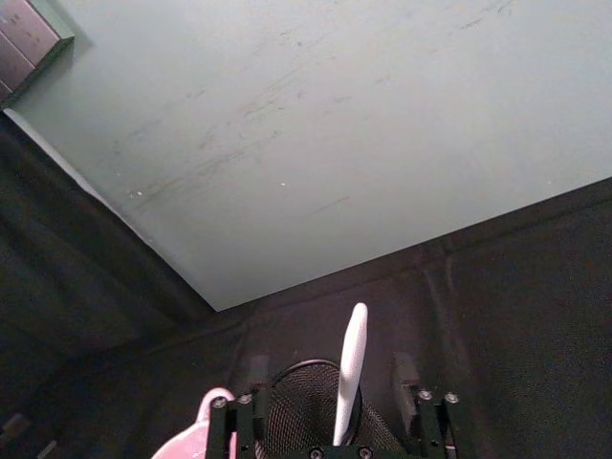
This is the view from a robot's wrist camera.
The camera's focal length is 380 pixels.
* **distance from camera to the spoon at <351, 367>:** 179 mm
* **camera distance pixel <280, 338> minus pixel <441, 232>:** -350 mm
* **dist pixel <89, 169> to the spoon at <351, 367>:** 904 mm
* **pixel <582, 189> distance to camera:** 380 mm
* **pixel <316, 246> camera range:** 904 mm
